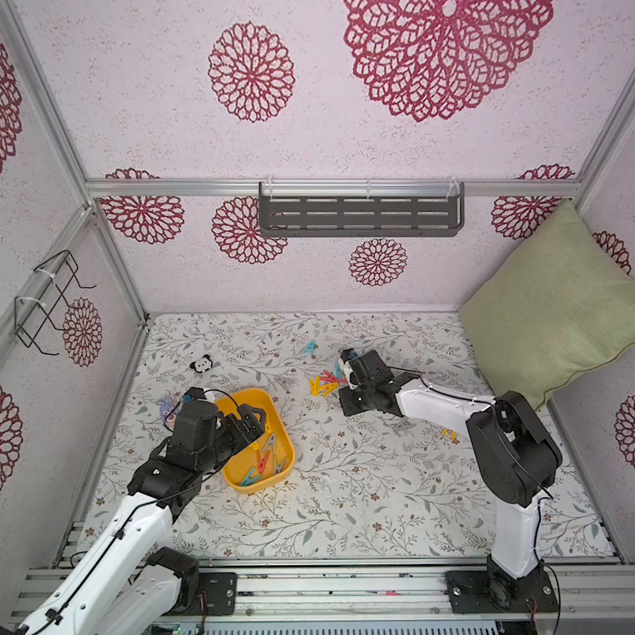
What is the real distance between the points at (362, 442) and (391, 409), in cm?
26.1
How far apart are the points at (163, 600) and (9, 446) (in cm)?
42.0
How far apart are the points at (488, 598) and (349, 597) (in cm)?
26.1
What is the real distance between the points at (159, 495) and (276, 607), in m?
0.388
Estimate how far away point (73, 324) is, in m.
0.938
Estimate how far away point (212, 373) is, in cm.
109.7
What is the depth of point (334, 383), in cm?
106.5
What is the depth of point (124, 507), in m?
0.517
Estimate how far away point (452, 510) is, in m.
0.861
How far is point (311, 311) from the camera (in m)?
1.258
